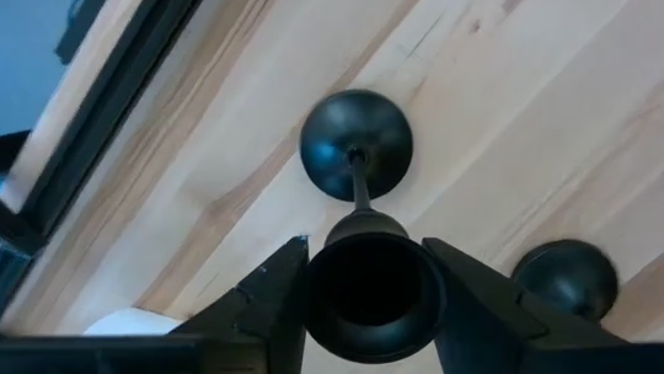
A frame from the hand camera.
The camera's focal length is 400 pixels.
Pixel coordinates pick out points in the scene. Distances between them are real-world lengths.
The point at (x=196, y=293) lies at a distance from the point at (x=400, y=229) of about twenty-three centimetres.
From the camera's viewpoint, the farther of the point at (x=196, y=293) and the point at (x=199, y=48) is the point at (x=196, y=293).
The picture puts the point at (x=80, y=250) at a depth of twenty-eight centimetres.
In this image, the depth of the point at (x=260, y=84) is roughly twenty-four centimetres.
The point at (x=505, y=38) lies at roughly twenty-three centimetres from the camera.
The picture puts the point at (x=504, y=127) at a depth of twenty-four centimetres.
Going straight from the point at (x=260, y=84) to the point at (x=80, y=250) covers eighteen centimetres.
